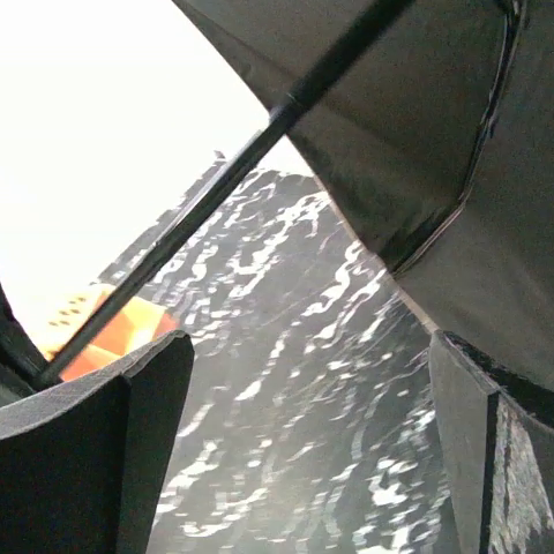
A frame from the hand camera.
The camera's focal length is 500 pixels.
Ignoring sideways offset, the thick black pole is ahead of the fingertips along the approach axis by 103mm.
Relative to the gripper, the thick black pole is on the left.
